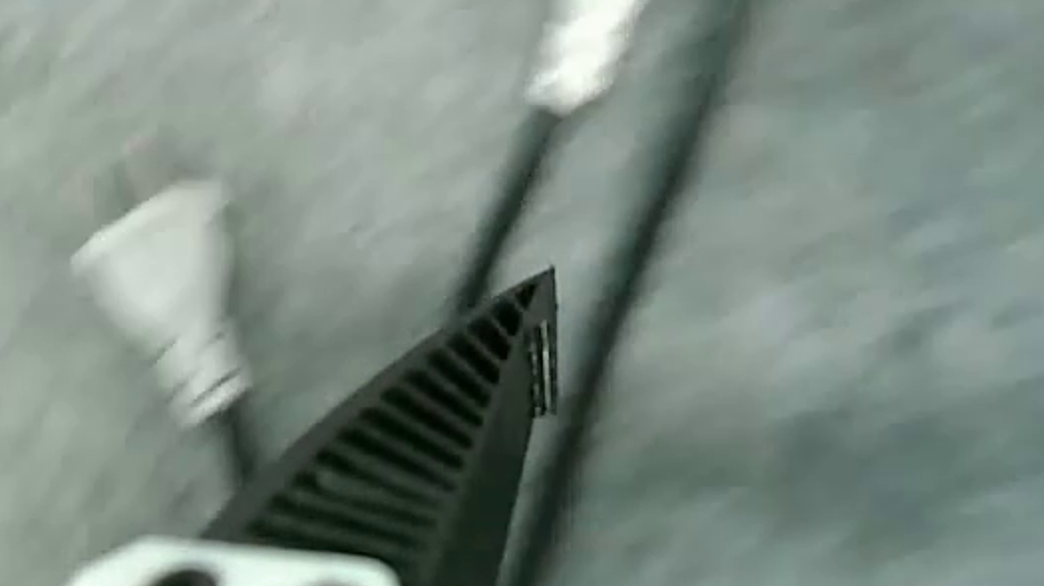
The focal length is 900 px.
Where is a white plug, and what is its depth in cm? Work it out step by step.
Location: (158, 267)
Opposite edges: (133, 209), (245, 368)
Size in the image = sqrt((245 - 133)^2 + (368 - 209)^2) = 194 px
True size ≈ 3.8 cm
Distance from the camera = focal length * true size / size in the image = 900 * 3.8 / 194 = 17.6 cm
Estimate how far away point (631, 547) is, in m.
0.144
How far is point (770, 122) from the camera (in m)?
0.141
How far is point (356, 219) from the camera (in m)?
0.161
